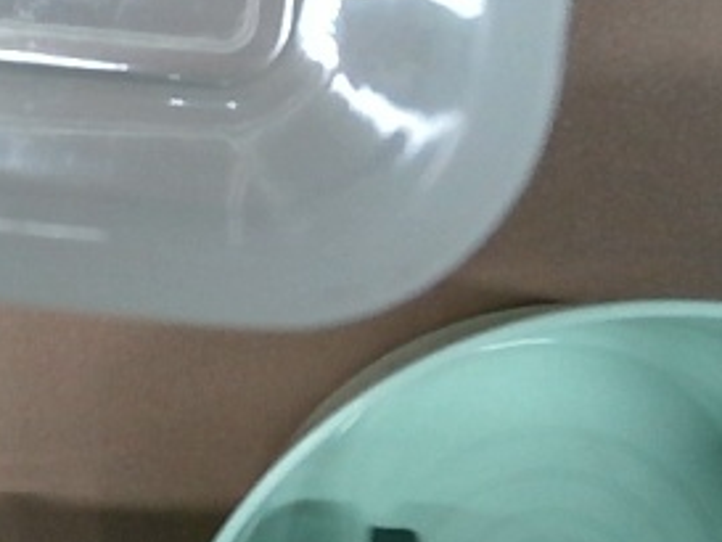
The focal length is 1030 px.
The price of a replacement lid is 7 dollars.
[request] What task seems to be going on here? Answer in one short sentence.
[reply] The gripper seems to be moving over some dishes on a table, perhaps to handle one of them.
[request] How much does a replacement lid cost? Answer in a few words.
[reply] 7 dollars
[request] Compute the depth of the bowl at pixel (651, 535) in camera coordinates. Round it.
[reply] Its depth is about 17 centimetres.
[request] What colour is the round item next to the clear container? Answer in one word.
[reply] Green
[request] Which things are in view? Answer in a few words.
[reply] Clear plastic container, mint-green bowl, brown surface
